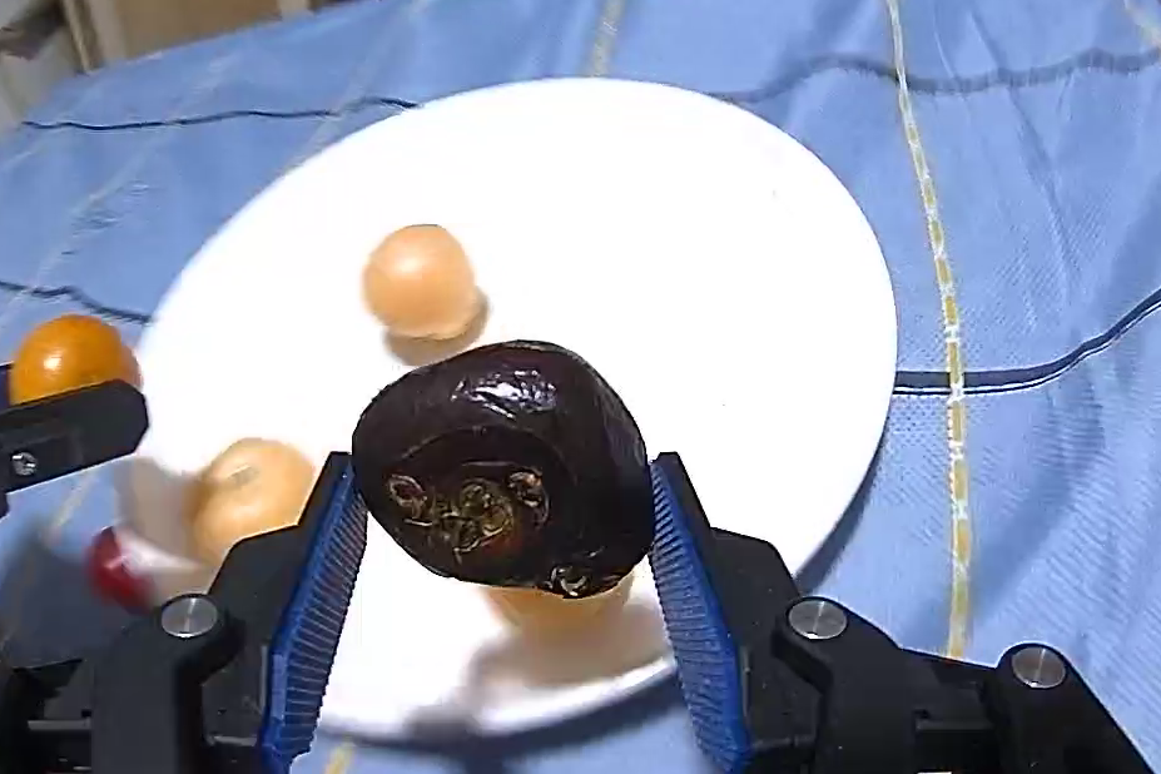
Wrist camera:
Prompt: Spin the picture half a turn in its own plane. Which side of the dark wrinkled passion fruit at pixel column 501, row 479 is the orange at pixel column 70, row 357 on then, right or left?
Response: right

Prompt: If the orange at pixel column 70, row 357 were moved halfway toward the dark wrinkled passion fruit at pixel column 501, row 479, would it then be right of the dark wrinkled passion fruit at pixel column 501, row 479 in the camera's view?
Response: no

